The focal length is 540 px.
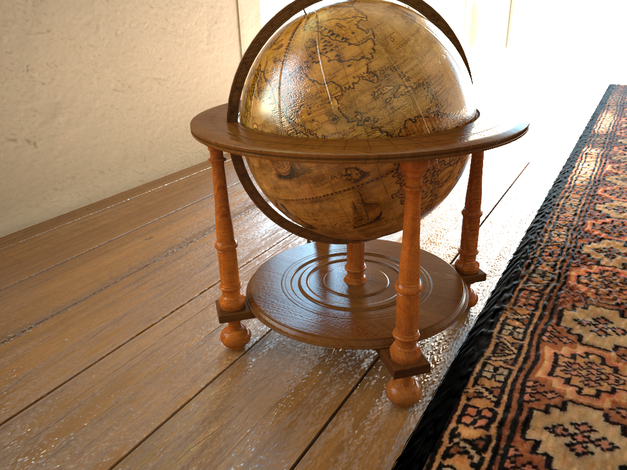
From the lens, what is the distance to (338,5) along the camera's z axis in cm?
185

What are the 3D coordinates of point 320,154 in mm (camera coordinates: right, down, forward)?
(20, -263, 1564)

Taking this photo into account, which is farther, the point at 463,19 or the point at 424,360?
the point at 463,19

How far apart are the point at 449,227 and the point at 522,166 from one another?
5.40ft

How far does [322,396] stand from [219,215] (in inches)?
31.7

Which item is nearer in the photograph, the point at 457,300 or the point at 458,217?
the point at 457,300

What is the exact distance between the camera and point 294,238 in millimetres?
3477

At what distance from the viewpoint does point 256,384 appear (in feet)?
7.08

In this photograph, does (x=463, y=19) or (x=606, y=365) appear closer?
(x=606, y=365)

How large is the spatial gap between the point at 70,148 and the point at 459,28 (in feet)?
31.7

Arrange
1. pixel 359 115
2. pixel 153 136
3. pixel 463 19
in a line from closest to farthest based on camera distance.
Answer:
pixel 359 115 → pixel 153 136 → pixel 463 19

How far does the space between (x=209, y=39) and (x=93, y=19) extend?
1262 millimetres

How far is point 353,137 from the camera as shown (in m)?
1.71

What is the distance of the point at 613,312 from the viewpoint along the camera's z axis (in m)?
2.52

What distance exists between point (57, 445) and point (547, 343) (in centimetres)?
195

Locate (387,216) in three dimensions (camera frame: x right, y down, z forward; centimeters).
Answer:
(26, -10, 191)

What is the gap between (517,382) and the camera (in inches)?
81.7

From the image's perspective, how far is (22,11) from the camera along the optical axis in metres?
3.49

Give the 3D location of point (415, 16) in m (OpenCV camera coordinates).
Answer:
(0.35, -0.79, 1.86)

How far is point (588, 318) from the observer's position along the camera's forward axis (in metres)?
2.48

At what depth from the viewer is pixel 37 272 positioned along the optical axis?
313cm

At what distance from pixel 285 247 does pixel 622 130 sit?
4439 mm

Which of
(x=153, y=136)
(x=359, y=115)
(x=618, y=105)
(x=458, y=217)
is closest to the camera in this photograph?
(x=359, y=115)
